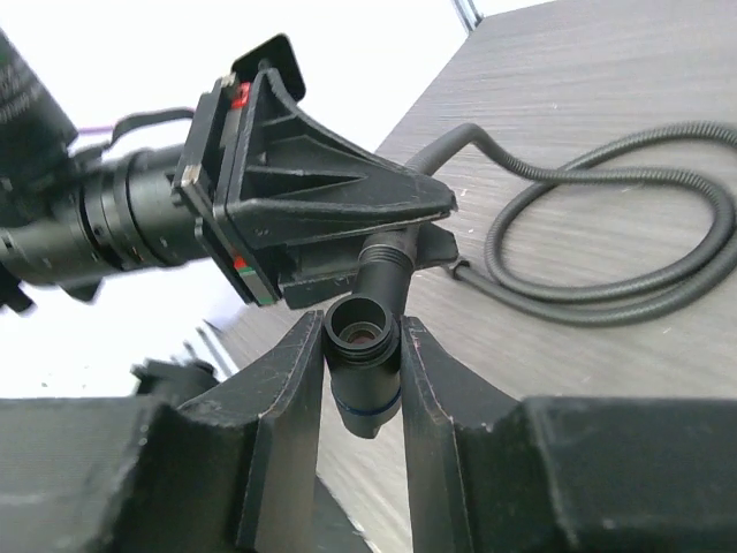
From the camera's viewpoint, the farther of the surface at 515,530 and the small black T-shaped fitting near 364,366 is the small black T-shaped fitting near 364,366.
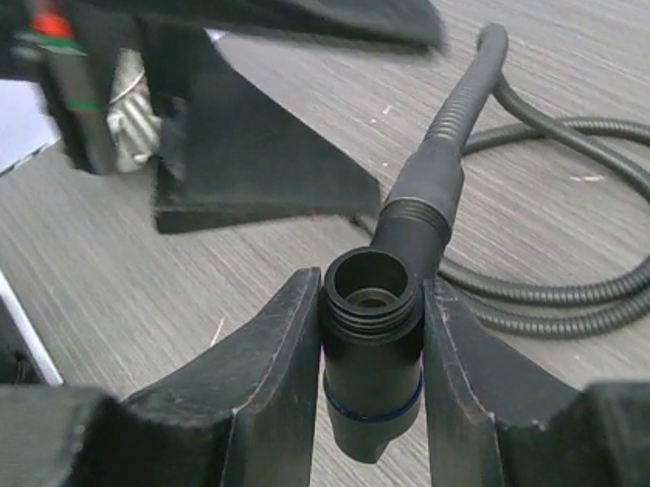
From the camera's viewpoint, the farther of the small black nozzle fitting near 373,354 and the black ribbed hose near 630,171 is the black ribbed hose.
